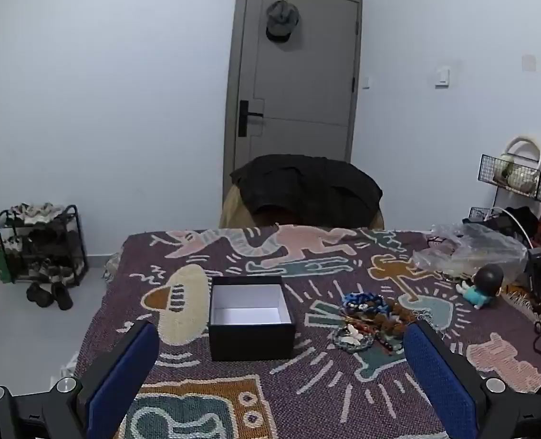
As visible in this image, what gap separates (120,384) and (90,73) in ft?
6.567

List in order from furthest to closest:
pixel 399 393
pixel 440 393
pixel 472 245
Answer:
pixel 472 245, pixel 399 393, pixel 440 393

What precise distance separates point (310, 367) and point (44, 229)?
188.9 centimetres

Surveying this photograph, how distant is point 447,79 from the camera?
1.066 metres

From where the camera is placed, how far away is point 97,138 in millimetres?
1590

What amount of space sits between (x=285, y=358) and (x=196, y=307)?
0.169 meters

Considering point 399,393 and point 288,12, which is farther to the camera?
point 288,12

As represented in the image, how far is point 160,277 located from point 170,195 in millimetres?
1436

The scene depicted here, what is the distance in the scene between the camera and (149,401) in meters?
0.257

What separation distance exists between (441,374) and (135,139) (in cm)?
191.5

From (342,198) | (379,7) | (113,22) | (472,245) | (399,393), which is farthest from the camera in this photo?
(379,7)

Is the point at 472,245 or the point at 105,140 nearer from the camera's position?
the point at 472,245

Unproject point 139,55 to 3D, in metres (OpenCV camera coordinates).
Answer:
(-0.814, -1.026, 1.488)

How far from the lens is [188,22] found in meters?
1.487

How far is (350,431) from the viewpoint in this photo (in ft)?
0.789

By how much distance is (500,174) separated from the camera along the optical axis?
0.758m

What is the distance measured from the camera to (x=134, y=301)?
428 millimetres

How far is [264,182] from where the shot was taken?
2.924 ft

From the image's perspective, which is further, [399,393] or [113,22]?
[113,22]

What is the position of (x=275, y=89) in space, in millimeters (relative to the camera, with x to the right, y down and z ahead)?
(25, -842, 1768)

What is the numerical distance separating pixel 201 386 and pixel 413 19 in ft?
5.928

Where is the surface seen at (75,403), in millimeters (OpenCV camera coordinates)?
(-55, 50, 56)

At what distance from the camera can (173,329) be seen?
383 mm
